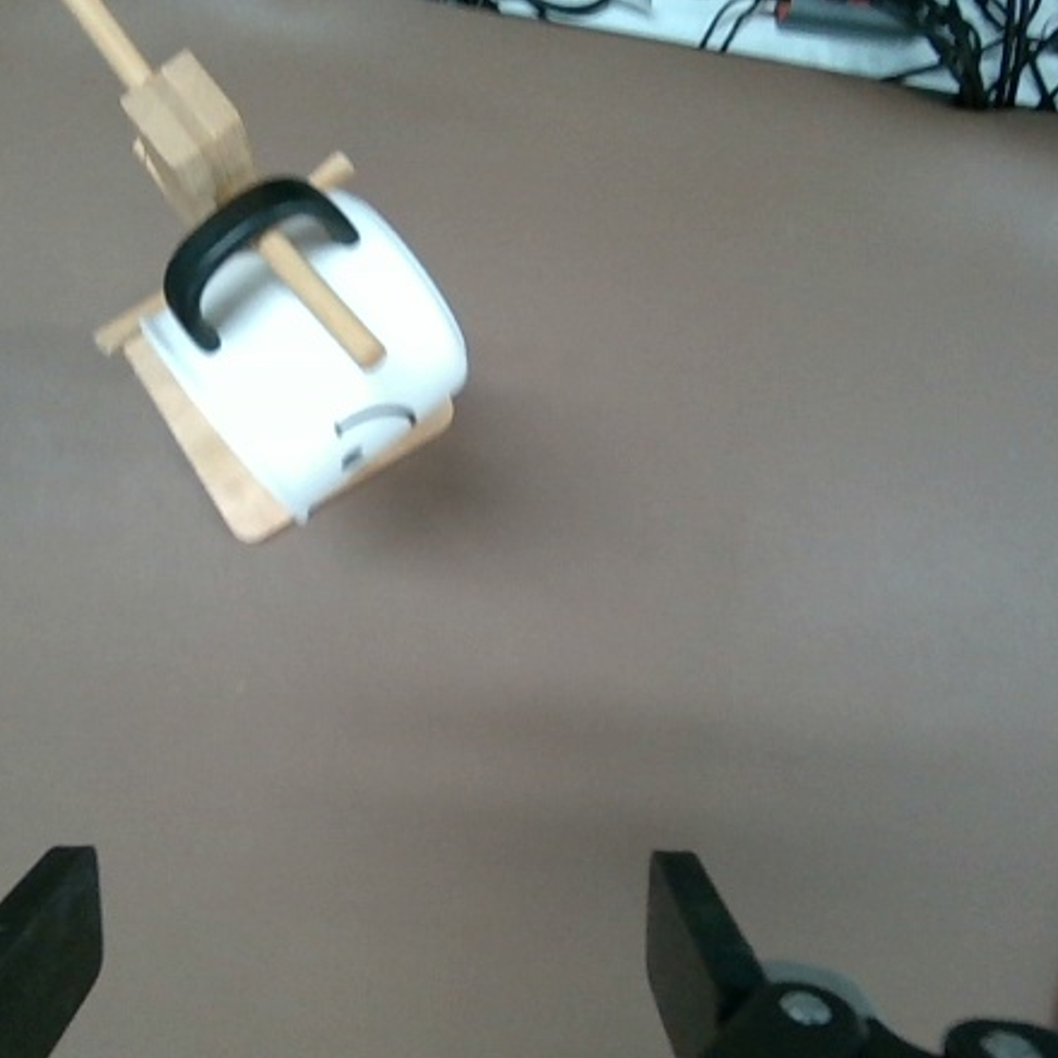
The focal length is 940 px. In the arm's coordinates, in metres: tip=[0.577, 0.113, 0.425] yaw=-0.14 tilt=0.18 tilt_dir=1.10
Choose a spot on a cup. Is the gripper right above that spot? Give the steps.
Cup: at (318, 359)
Where the gripper would land: (380, 702)
Gap right in the picture ~ -0.017 m
Gap up in the picture ~ 0.136 m
Picture right, in the arm's axes = (cos(yaw), sin(yaw)) = (cos(-0.14), sin(-0.14)) = (0.990, -0.140)
Picture up, in the arm's axes = (-sin(yaw), cos(yaw)) = (0.140, 0.990)
Move = gap right * picture right + gap up * picture up = -0.017 * (0.990, -0.140) + 0.136 * (0.140, 0.990) = (0.002, 0.137) m
Target = tip + move = (0.577, 0.113) + (0.002, 0.137) = (0.579, 0.250) m
Distance to move = sqrt(0.002**2 + 0.137**2) = 0.137 m
Lined up (within 0.02 m)? 0.137 >= 0.02, so no
